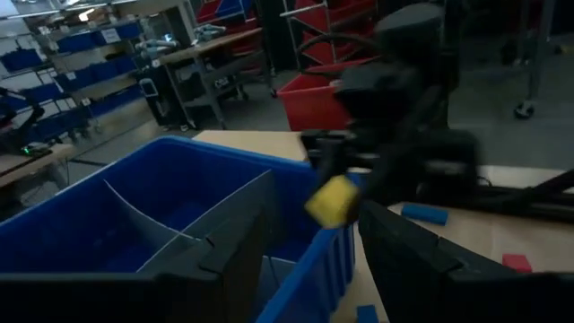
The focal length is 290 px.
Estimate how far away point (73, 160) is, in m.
4.023
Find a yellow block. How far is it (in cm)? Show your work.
Pixel: (327, 203)
Edge pixels: (317, 221), (353, 184)
Apparent size = √((353 - 317)² + (221 - 184)²) = 52 px
Physical size ≈ 4.6 cm
Depth = focal length · physical size / apparent size = 290 · 4.6 / 52 = 25.7 cm
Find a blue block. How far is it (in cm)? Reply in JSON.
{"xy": [417, 212], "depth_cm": 62.9}
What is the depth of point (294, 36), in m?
3.030
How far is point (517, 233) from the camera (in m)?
0.538
